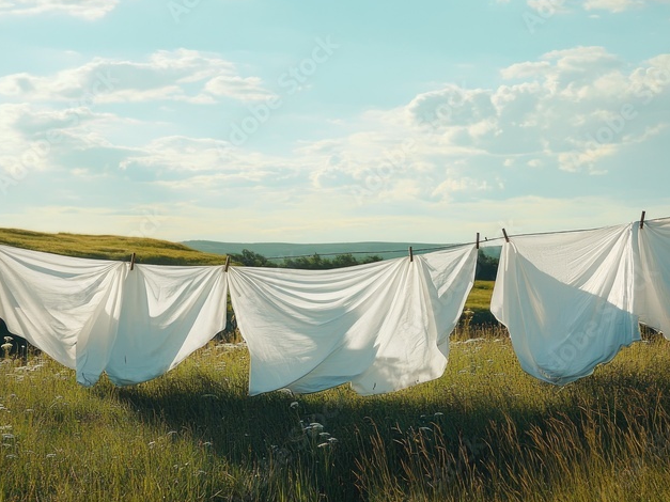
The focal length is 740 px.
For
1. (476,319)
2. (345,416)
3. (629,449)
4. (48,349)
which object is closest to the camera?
(629,449)

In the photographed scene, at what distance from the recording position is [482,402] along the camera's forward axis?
9604 mm

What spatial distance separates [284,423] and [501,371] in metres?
3.80

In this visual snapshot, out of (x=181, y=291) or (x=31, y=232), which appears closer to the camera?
(x=181, y=291)

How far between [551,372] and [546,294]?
40.4 inches

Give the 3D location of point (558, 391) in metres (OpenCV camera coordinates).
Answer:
(2.99, 1.88, 9.89)

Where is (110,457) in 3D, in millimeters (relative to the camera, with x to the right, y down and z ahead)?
(-2413, 2226, 7968)

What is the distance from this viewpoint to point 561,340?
956 centimetres

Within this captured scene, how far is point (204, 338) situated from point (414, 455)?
346 cm

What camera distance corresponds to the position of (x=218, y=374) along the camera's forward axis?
11779 mm

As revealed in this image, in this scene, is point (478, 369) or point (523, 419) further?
point (478, 369)

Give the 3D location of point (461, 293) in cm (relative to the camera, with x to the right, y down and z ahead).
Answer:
(163, 55, 954)

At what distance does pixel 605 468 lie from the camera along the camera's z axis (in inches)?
269

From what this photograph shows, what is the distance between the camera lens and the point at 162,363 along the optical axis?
10.2 meters

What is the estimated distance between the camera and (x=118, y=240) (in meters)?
38.6

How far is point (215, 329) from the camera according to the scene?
10.2 meters

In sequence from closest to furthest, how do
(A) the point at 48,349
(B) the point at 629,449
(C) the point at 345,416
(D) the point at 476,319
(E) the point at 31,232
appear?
(B) the point at 629,449, (C) the point at 345,416, (A) the point at 48,349, (D) the point at 476,319, (E) the point at 31,232

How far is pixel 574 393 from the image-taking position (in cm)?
976

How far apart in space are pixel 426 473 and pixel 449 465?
11.4 inches

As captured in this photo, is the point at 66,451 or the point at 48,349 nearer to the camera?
the point at 66,451

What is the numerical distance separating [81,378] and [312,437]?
381 cm

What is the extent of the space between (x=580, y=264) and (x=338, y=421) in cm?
385

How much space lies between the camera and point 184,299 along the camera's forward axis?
10.3 metres
